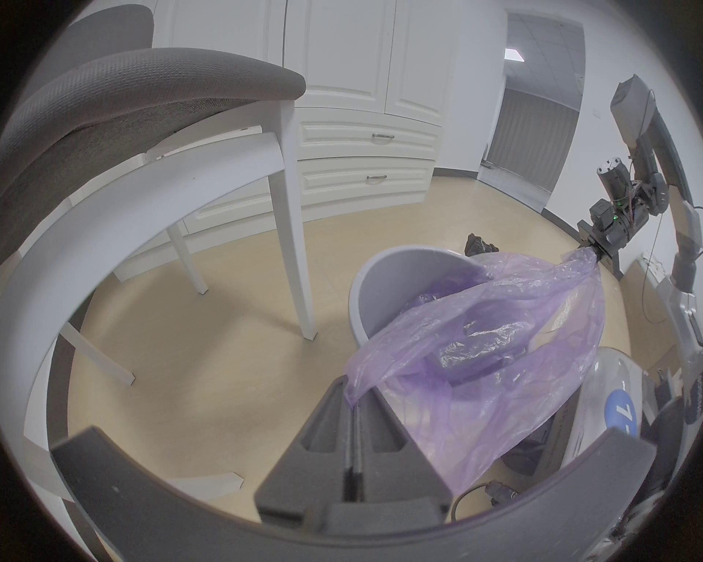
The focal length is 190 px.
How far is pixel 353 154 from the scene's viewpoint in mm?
664

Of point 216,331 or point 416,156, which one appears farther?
point 416,156

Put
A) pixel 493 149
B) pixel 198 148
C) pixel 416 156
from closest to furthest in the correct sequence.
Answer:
pixel 198 148 < pixel 416 156 < pixel 493 149

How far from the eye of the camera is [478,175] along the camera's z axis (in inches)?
87.94

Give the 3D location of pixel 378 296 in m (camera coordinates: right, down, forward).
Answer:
(0.038, 0.022, 0.272)

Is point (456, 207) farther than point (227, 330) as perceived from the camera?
Yes

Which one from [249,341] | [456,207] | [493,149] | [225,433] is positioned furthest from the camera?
[493,149]

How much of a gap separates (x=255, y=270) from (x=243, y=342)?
9.92 inches

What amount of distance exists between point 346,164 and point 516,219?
137.1 centimetres

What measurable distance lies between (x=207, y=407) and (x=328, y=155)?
2.707ft

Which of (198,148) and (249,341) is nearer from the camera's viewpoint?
(198,148)

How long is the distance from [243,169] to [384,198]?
894mm

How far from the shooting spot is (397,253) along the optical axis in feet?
0.854

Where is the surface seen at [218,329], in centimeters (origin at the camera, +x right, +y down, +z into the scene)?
(-32.8, 11.7, 40.1)

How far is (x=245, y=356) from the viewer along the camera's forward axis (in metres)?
0.363

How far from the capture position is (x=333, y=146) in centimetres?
60.9

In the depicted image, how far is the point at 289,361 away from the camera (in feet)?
1.210

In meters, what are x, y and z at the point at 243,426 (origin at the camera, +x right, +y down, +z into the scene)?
(-0.197, 0.265, 0.264)

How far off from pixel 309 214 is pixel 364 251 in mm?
315

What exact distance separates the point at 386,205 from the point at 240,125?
0.895m

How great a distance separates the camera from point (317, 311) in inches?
18.52

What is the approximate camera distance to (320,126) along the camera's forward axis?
0.537 meters

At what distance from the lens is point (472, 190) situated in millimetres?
1530
